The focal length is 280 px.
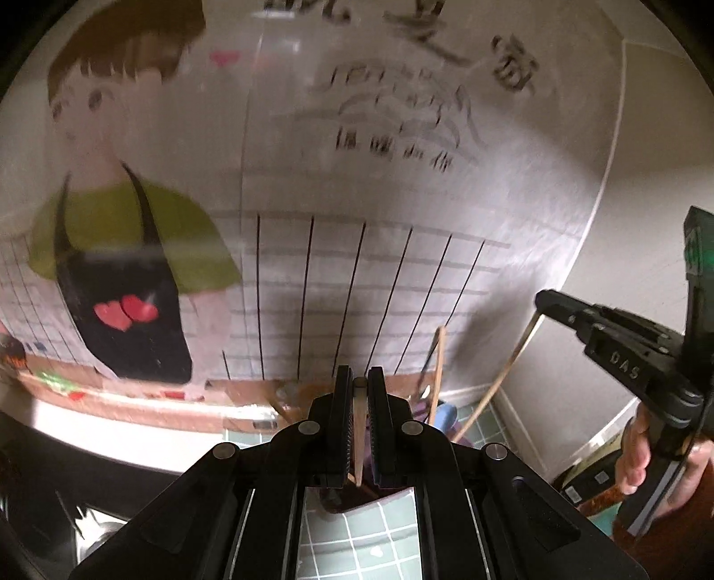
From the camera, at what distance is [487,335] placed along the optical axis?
340mm

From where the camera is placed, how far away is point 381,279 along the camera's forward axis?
24.6 centimetres

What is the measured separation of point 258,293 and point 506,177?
24.6cm

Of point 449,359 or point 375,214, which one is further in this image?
point 449,359

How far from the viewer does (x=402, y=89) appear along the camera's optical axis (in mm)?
148

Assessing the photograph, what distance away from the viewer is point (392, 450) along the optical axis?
0.072 meters

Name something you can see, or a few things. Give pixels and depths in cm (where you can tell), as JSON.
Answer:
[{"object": "wooden chopstick", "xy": [358, 435]}, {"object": "purple utensil holder", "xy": [353, 495], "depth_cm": 22.0}, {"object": "wall poster", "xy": [313, 179], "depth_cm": 17.8}]

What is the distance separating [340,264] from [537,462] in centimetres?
42.2

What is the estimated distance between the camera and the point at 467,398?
0.420 metres

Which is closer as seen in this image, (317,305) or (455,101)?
(455,101)

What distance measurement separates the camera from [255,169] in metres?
0.164

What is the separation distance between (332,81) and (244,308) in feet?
0.647

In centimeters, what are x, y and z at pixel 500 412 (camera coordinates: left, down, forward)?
(-24.9, 19.4, 40.7)

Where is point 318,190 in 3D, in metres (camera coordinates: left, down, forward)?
(0.028, -0.079, 0.184)

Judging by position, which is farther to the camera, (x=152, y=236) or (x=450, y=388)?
(x=450, y=388)

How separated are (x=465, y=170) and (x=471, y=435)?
397 mm

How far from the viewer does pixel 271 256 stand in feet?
0.683

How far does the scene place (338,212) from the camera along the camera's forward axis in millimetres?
198
